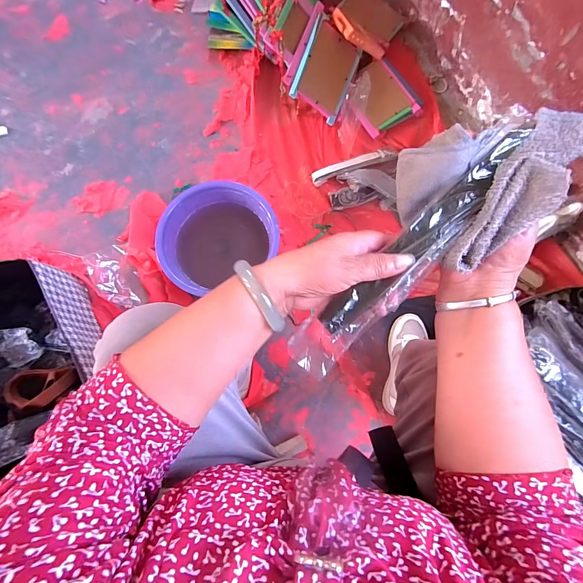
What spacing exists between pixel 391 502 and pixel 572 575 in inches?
4.45

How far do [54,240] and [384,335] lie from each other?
3.060 feet

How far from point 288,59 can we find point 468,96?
1.799 ft

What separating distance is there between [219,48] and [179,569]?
1.26m

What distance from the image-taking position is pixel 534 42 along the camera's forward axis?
73.6 centimetres

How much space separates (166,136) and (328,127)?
48.9cm

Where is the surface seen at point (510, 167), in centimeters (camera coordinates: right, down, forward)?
(18.8, -10.6, 27.3)

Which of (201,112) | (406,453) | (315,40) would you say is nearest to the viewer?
(406,453)

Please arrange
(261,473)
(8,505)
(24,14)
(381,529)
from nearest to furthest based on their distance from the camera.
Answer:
(8,505) → (381,529) → (261,473) → (24,14)

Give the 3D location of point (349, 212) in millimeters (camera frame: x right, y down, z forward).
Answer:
(161, -220, 890)

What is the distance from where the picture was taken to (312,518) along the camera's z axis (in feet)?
0.72

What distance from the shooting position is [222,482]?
271 millimetres

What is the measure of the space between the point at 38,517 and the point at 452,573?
0.26 meters

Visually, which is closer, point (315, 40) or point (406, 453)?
point (406, 453)

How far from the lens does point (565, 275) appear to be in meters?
0.85

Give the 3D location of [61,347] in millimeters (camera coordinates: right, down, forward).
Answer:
(-533, 131, 737)

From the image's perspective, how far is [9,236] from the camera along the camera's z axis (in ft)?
2.93

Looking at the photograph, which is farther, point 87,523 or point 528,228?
point 528,228

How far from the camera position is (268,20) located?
85.9cm

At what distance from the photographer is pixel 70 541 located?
18.0cm

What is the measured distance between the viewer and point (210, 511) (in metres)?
0.24

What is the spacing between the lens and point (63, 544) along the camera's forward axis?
0.581 feet

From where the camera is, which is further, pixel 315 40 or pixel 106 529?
pixel 315 40
